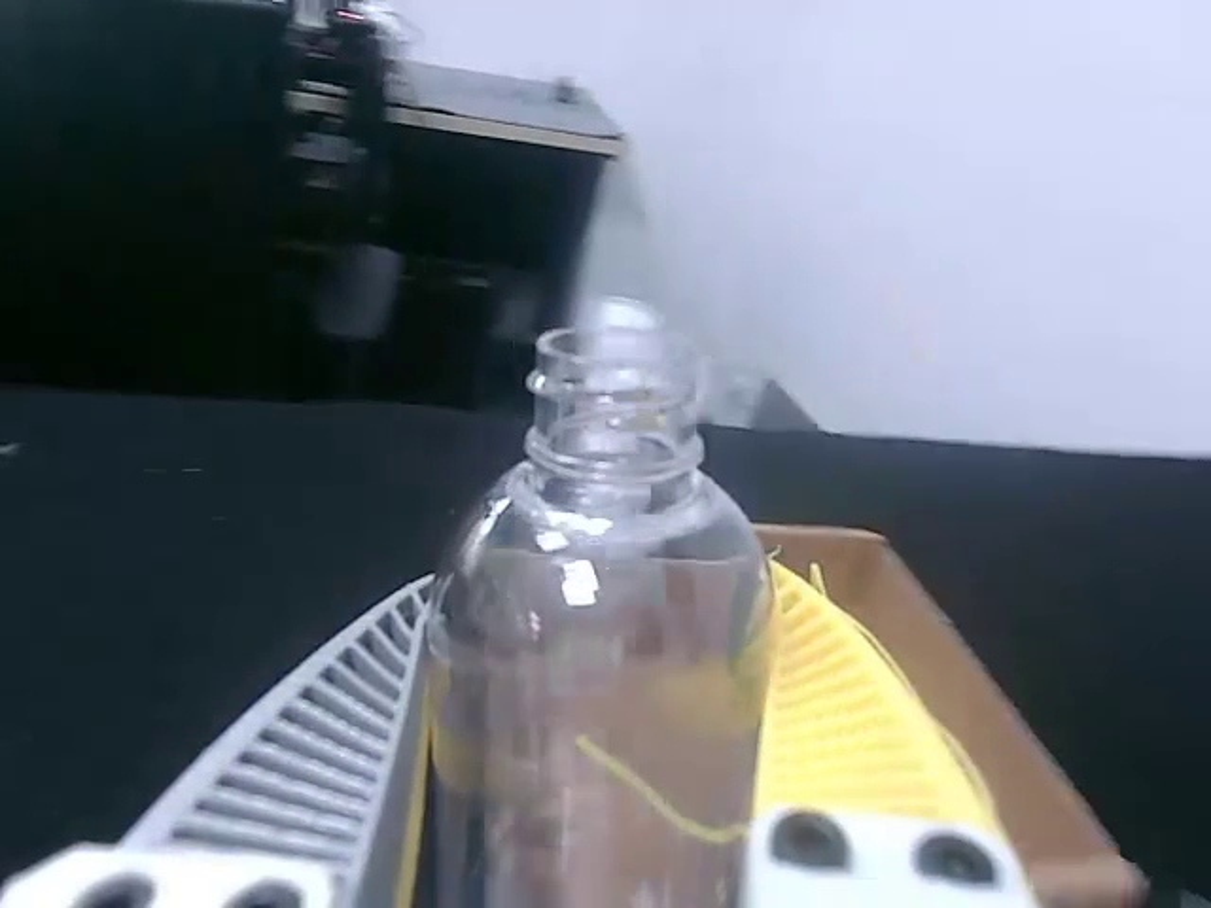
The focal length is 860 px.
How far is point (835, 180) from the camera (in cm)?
139.1
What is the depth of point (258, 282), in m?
0.666
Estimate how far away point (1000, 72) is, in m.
1.070
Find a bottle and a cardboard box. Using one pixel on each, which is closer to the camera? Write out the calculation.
Bottle: at (602, 600), depth ≈ 9.5 cm
Cardboard box: at (994, 738), depth ≈ 26.9 cm
Compare the depths: 9.5 < 26.9
Closer to the camera: bottle
